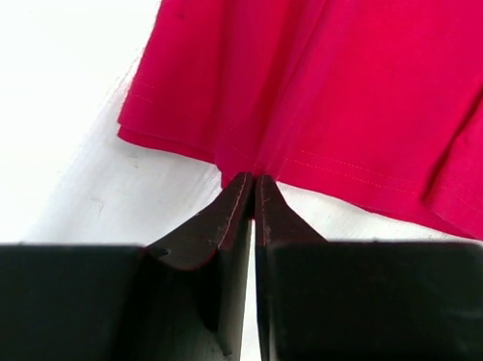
1. Q: lateral offset of the bright crimson-red cloth t-shirt at [374, 56] from the end effector's fingertips. I need it in inches.
right by 2.3 inches
2. how far forward along the tool axis is the bright crimson-red cloth t-shirt at [374, 56] relative to the finger tips
I need it in inches.
3.0 inches
